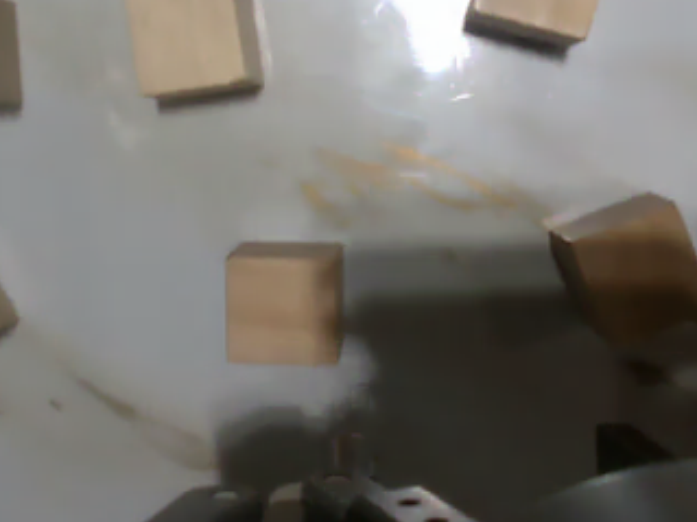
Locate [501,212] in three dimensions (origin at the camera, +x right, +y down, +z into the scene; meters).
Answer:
(0.044, -0.014, 0.286)

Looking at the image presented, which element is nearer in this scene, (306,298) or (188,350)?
(306,298)

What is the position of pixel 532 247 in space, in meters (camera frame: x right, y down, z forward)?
(0.053, -0.004, 0.287)

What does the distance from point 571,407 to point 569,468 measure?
0.060ft

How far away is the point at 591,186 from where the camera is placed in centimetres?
28.4

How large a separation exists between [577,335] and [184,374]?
0.382 ft

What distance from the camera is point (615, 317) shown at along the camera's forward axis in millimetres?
260

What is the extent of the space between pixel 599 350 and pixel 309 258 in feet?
0.30

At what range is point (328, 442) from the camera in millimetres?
296

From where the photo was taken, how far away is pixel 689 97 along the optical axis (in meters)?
0.28

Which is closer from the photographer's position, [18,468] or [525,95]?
[525,95]

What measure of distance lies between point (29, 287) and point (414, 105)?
127mm

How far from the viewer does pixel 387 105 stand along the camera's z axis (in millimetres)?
283

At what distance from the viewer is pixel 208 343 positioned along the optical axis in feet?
0.97

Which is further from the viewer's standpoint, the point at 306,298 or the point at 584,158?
the point at 584,158

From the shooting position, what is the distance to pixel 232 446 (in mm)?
298

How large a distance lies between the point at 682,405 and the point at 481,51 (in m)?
0.12

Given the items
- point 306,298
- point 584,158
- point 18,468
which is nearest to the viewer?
point 306,298

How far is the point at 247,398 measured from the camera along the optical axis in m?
0.30

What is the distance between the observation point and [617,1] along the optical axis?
0.28 metres

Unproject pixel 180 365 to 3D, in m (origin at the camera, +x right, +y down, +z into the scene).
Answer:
(-0.051, 0.031, 0.296)

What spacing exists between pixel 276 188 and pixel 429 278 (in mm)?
52

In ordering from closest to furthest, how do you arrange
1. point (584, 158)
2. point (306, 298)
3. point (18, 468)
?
point (306, 298), point (584, 158), point (18, 468)
